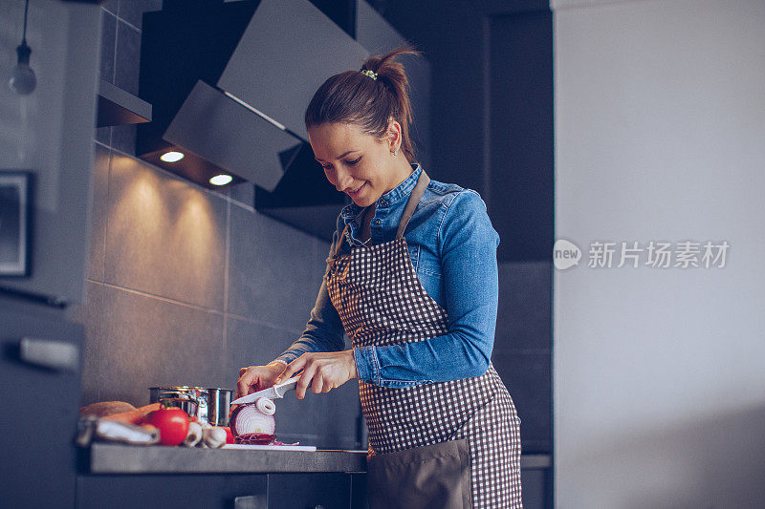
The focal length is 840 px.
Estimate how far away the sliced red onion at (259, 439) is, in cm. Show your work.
Edges: (235, 439), (276, 439)
Actual size ≈ 6.3 cm
Apparent size = 276 - 235 = 41 px
Depth = focal length * actual size / apparent size = 840 * 6.3 / 41 = 129.1 cm
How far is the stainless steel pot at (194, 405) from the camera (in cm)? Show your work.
Edges: (149, 395), (230, 408)
Actual size ≈ 14.6 cm
Apparent size = sqrt((230 - 149)^2 + (408 - 395)^2) = 82 px
Depth = focal length * actual size / apparent size = 840 * 14.6 / 82 = 149.6 cm
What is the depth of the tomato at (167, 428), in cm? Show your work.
Edges: (143, 422), (189, 422)
Actual size ≈ 5.5 cm
Apparent size = 189 - 143 = 46 px
Depth = focal length * actual size / apparent size = 840 * 5.5 / 46 = 100.4 cm
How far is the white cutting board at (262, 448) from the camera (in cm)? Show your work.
Edges: (224, 446), (316, 449)
Actual size ≈ 12.8 cm
Apparent size = sqrt((316 - 224)^2 + (449 - 446)^2) = 92 px
Depth = focal length * actual size / apparent size = 840 * 12.8 / 92 = 116.9 cm
